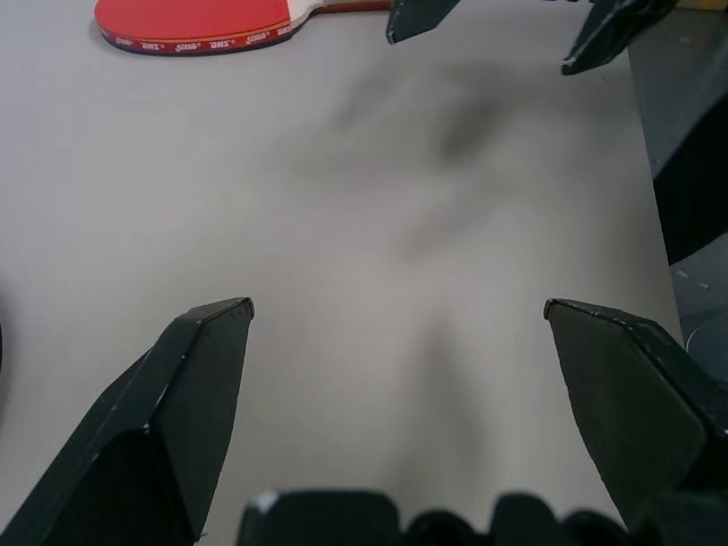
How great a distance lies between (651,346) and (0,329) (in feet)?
0.670

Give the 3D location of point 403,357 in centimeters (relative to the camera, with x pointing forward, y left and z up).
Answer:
(15.7, -1.4, -2.9)

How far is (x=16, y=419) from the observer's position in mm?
145

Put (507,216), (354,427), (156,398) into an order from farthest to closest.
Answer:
(507,216) → (354,427) → (156,398)

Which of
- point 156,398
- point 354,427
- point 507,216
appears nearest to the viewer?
point 156,398

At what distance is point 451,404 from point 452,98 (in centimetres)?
17.8

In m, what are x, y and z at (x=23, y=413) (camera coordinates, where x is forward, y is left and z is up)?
(0.146, 0.112, -0.046)

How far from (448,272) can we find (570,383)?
3.63 inches

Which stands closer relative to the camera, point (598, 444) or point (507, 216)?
point (598, 444)

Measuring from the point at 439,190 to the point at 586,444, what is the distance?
144mm

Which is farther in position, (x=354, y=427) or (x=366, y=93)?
(x=366, y=93)

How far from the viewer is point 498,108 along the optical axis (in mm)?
248

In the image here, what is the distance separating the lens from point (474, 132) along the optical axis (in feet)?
0.768

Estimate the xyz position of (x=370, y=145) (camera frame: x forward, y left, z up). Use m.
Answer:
(0.226, -0.003, 0.065)

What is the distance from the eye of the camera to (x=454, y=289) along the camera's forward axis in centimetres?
17.5

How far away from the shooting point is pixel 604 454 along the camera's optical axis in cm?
7.6

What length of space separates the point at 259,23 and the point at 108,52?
0.104m

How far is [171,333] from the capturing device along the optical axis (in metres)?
0.072

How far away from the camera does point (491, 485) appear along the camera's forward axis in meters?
0.131

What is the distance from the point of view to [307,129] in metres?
0.234

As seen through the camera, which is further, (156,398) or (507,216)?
(507,216)

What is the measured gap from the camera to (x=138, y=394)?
61mm

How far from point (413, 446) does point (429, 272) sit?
0.069 metres
